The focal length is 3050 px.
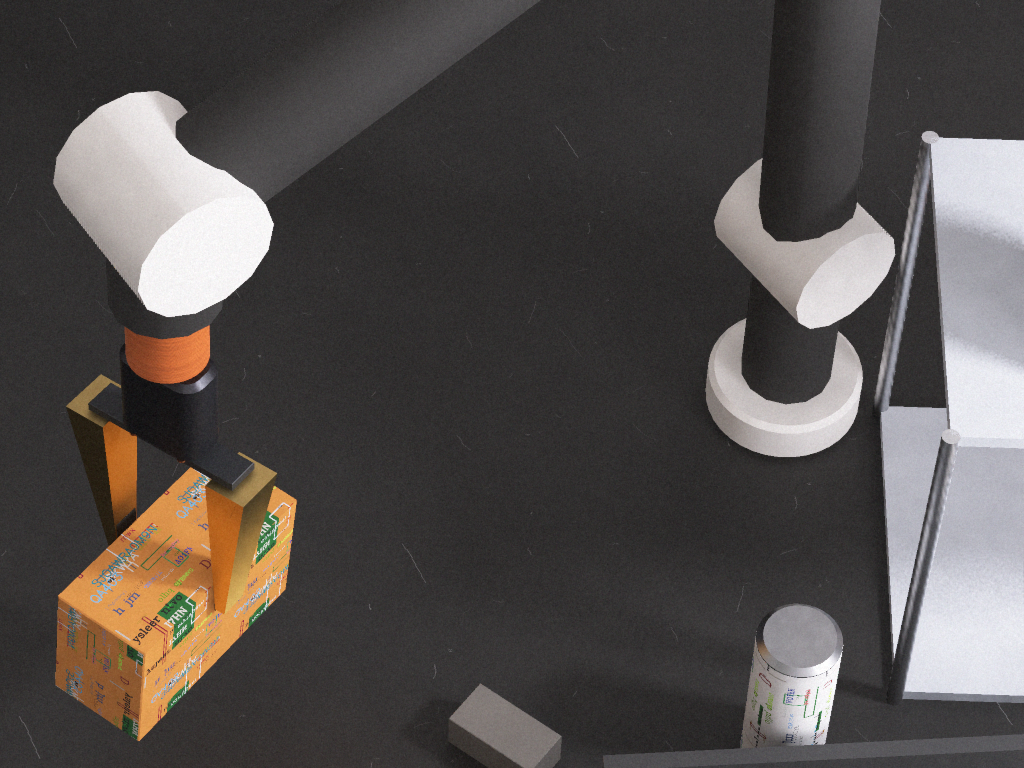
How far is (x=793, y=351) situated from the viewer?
6.674ft

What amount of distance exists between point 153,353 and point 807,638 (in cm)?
45.6

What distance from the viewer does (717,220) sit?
6.540 feet

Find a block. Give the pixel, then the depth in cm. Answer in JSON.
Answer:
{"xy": [502, 733], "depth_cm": 192.6}

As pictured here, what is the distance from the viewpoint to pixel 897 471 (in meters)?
2.080

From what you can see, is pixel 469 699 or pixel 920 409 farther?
pixel 920 409

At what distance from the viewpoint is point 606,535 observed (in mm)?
2055

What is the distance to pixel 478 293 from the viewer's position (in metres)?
2.181

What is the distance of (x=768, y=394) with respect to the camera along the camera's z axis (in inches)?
81.79

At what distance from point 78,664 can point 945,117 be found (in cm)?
84.6

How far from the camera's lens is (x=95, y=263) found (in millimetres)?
2193

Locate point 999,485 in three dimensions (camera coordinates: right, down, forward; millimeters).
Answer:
(331, 69, 2074)

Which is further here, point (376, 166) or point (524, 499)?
point (376, 166)

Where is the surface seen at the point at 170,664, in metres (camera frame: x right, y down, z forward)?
(-0.201, 0.165, 1.791)

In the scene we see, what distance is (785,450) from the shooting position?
2086 mm

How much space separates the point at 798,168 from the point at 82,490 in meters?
0.543

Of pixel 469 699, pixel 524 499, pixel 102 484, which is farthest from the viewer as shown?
pixel 524 499

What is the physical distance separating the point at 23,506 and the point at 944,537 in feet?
2.037
